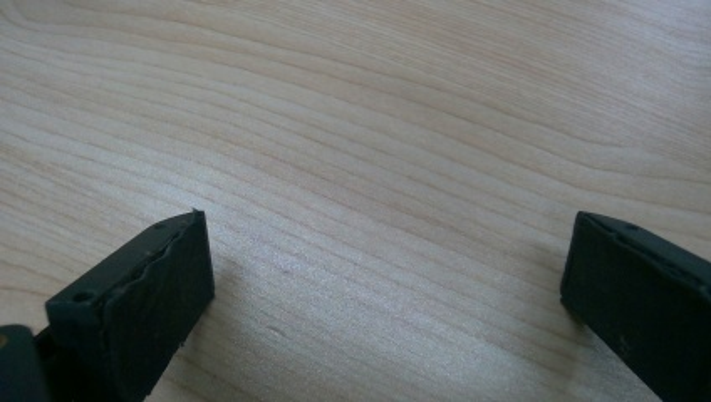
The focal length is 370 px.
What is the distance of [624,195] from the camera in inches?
4.23

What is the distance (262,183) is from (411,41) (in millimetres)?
79

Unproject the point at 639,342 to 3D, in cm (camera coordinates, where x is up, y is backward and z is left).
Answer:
(-2.6, -6.5, -5.1)

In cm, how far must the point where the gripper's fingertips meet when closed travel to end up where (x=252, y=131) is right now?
5.2

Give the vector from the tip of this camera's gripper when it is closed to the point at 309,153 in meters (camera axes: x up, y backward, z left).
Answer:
(0.021, -0.003, 0.023)

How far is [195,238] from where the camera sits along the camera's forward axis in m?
0.076

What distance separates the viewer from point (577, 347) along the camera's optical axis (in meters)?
0.089

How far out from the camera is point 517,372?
0.087m

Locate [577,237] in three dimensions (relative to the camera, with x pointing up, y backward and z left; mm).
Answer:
(-8, -78, -48)

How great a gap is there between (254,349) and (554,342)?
0.074m

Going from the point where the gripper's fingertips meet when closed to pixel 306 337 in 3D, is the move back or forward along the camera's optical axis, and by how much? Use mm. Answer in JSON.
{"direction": "back", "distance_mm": 22}

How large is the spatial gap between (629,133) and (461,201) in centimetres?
6.3

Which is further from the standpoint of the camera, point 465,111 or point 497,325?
point 465,111

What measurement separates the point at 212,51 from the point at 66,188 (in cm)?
6.8

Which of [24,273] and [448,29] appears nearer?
[24,273]

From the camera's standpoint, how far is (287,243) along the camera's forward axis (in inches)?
3.99

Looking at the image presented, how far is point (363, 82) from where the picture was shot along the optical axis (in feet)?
0.420

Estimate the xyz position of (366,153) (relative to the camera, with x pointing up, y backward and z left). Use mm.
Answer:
(15, -115, -4)

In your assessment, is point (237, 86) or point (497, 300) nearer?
point (497, 300)

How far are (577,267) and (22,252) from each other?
0.142m

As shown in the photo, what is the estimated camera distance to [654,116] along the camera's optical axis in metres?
0.121

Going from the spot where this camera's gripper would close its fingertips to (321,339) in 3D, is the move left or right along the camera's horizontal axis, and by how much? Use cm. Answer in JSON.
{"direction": "left", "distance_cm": 1.7}

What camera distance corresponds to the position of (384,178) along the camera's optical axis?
11.1cm

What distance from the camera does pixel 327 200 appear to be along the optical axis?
107 mm
